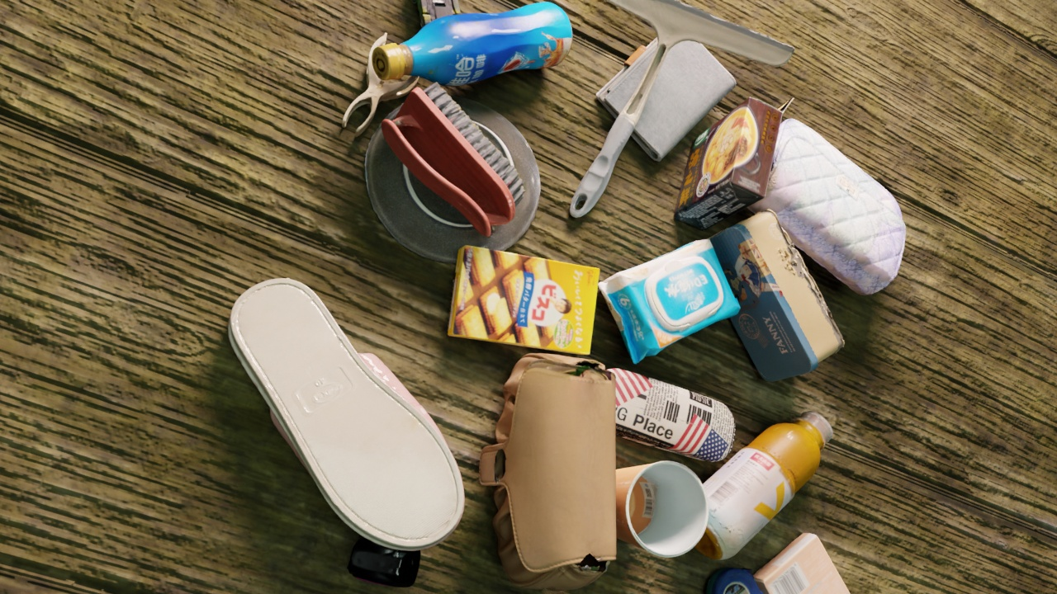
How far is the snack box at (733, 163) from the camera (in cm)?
80.7
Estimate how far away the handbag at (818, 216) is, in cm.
84.8
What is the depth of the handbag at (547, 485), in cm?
65.6
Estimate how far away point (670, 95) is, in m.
0.824
